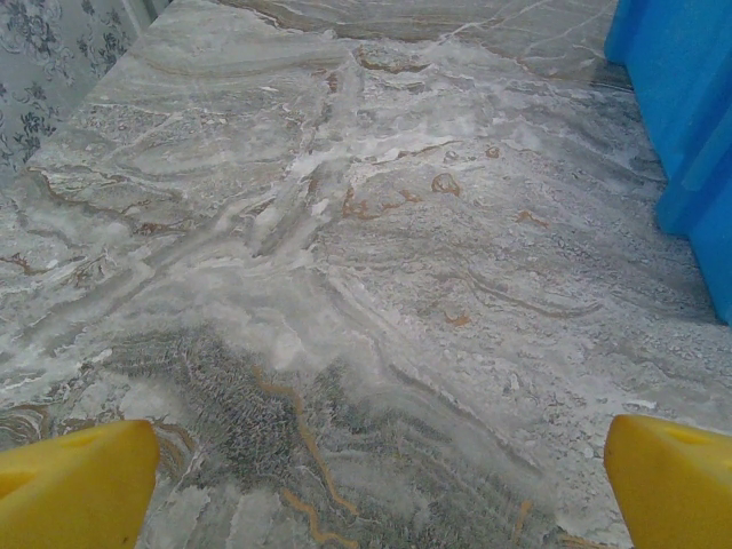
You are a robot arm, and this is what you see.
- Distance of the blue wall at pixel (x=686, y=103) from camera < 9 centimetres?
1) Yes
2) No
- 2
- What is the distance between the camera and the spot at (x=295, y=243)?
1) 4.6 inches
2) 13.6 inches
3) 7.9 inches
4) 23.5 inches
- 3
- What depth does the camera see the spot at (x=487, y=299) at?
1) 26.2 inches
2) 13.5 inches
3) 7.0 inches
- 3
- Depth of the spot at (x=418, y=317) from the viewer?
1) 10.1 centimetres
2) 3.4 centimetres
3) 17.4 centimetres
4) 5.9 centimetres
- 3
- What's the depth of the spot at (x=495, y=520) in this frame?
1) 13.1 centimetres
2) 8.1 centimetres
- 1
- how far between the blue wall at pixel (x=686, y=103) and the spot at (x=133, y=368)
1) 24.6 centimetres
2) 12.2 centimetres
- 1
